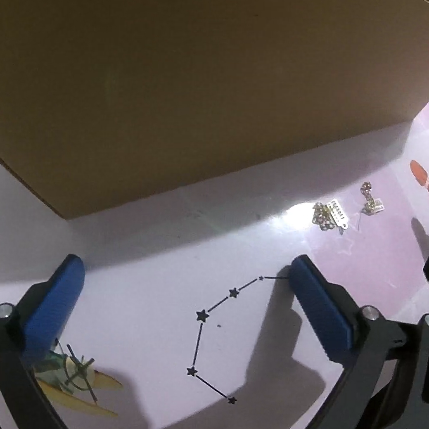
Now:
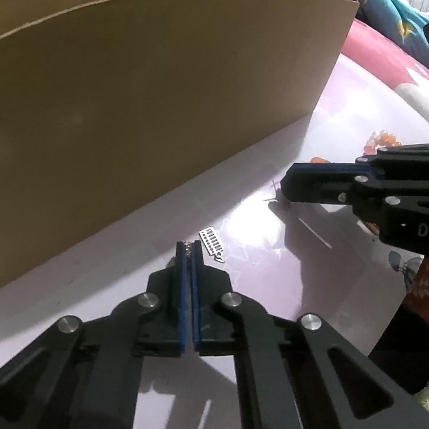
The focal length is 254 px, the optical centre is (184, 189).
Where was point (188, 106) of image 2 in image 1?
[357, 79]
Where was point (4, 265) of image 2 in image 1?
[125, 186]
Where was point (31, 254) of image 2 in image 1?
[160, 179]
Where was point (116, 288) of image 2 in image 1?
[240, 233]
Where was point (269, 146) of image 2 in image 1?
[379, 138]
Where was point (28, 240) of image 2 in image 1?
[169, 163]
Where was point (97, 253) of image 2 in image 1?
[225, 194]
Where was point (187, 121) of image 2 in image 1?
[349, 92]
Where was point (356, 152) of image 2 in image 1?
out of view
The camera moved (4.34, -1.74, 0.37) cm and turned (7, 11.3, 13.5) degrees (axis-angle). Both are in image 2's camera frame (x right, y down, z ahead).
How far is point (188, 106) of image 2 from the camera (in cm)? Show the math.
In image 1: (357, 79)
Lens distortion: too large to triangulate
Estimated depth: about 9.9 cm
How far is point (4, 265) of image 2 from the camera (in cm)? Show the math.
In image 1: (125, 186)
Lens distortion: too large to triangulate
Estimated depth: about 9.8 cm
